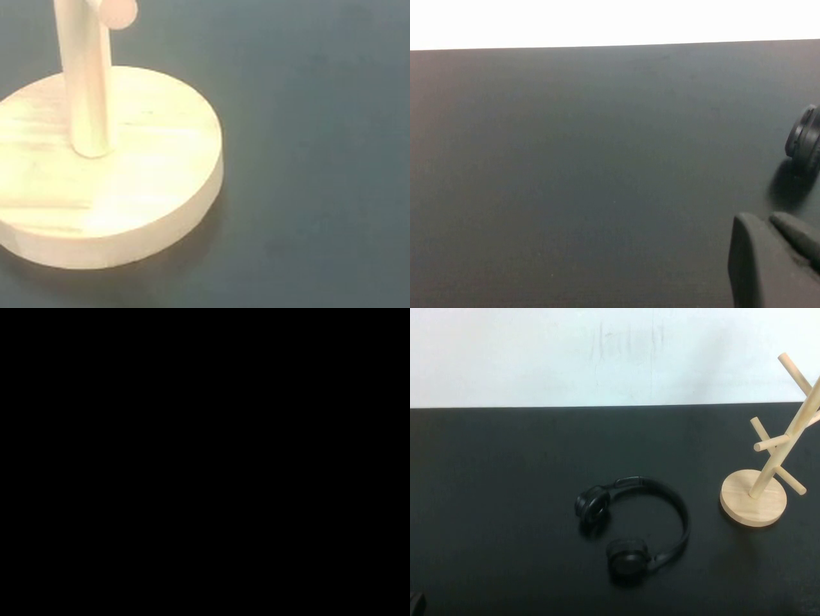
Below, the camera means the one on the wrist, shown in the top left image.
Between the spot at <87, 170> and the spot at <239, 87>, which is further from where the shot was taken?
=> The spot at <239, 87>
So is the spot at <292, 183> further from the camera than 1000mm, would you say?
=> No
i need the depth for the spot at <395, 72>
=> 477mm
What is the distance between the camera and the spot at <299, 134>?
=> 442mm
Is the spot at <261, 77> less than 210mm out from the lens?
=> No
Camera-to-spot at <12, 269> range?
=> 380mm
